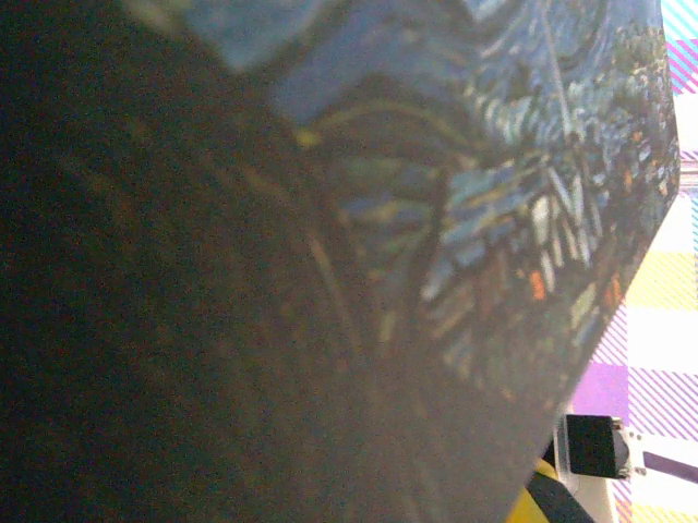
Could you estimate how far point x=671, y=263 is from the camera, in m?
0.614 m.
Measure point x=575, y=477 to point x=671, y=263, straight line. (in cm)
59.6 cm.
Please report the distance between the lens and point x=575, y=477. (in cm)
16.7 cm.
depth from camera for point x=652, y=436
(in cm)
57.3 cm.
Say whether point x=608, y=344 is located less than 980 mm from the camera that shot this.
Yes.
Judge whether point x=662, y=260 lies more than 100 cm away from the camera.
No.
